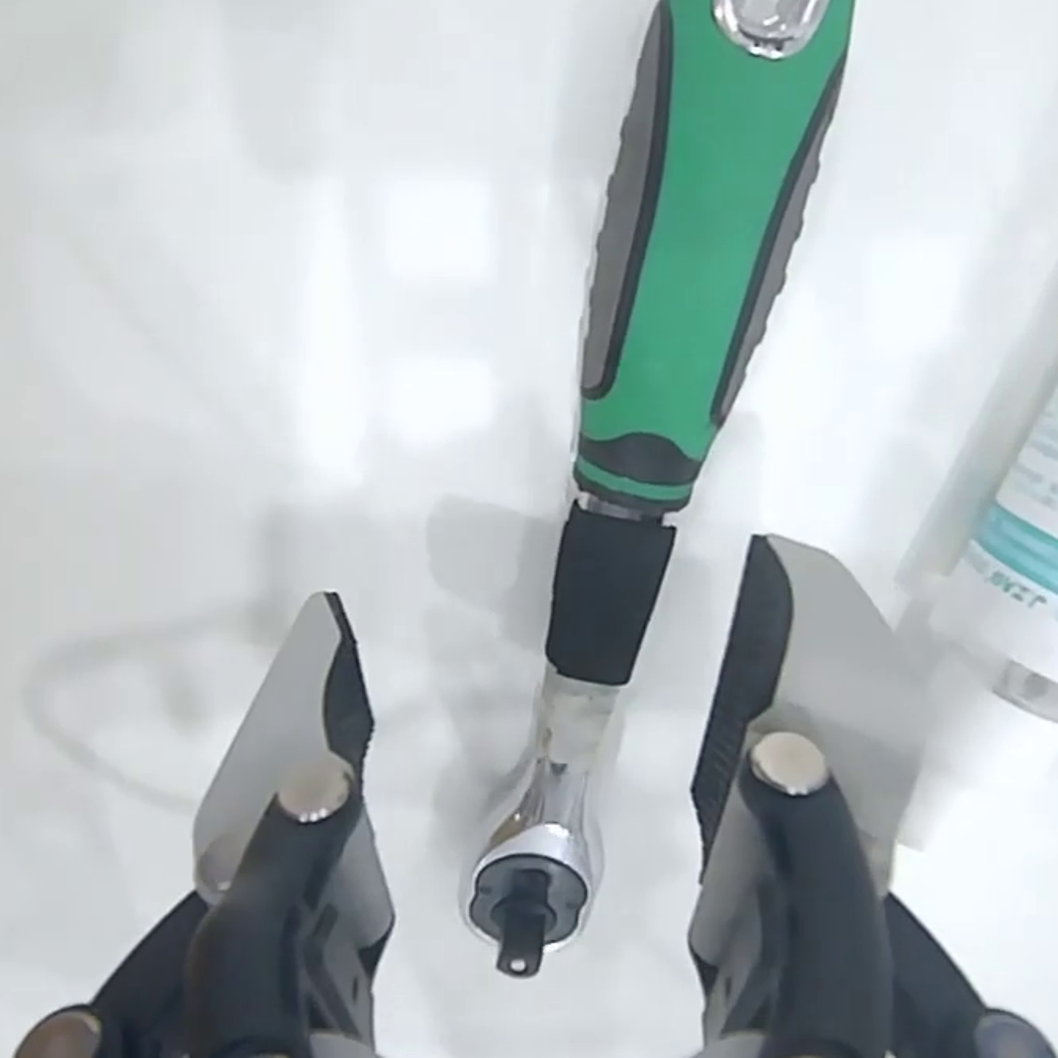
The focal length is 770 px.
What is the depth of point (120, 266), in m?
0.139
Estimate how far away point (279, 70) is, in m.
0.125
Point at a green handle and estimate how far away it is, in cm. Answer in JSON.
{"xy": [739, 79], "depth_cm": 10.1}
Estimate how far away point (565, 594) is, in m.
0.145
